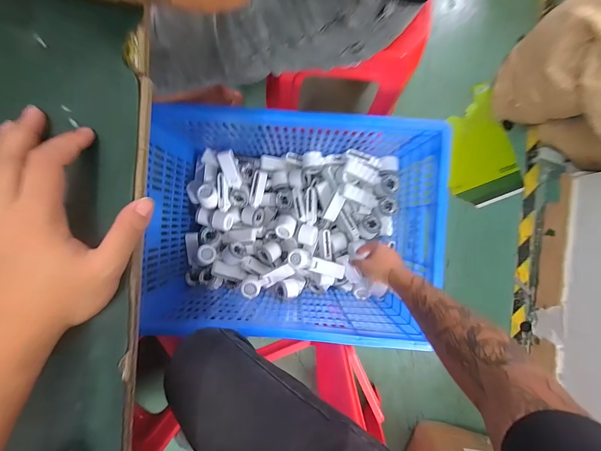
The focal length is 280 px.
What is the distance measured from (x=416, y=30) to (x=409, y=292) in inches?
18.78

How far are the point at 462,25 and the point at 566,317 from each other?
0.999 meters

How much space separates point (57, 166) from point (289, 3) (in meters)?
0.362

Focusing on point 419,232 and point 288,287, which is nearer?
point 419,232

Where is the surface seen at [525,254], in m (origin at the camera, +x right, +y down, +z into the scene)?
(0.779, 0.100, 0.979)

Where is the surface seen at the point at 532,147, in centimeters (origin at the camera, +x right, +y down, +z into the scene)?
(80.6, -27.0, 97.9)

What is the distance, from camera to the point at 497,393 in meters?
0.307

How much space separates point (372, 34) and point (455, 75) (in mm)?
698

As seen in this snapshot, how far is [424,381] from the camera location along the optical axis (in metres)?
0.971

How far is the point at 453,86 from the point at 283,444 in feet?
3.597

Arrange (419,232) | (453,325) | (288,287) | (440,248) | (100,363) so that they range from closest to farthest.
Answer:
(100,363) → (453,325) → (440,248) → (419,232) → (288,287)

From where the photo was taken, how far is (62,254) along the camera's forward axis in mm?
207

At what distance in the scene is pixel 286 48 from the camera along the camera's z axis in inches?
17.05

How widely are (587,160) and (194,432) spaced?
1164 millimetres

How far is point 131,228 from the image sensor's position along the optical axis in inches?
9.22

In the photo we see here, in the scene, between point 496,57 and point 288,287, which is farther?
point 496,57

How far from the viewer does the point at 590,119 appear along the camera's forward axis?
72.2cm

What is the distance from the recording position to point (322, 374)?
660 mm

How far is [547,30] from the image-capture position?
2.531ft

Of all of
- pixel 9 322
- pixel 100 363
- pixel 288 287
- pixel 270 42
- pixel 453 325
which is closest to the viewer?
pixel 9 322

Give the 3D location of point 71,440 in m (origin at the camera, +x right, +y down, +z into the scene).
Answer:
(-0.196, 0.184, 0.242)

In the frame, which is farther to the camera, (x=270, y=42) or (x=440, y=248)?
(x=440, y=248)

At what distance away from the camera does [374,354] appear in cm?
102.9
